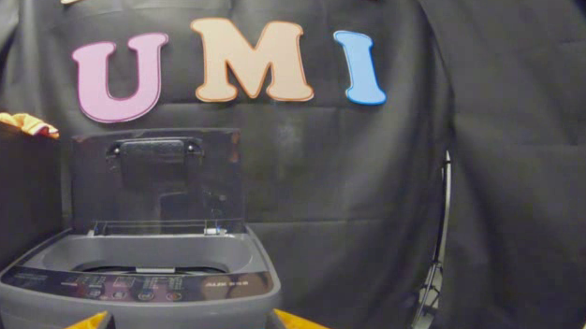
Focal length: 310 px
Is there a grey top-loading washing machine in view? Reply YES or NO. YES
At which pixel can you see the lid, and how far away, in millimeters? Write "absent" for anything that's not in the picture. <154, 180>, 533 mm
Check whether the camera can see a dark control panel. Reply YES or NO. YES
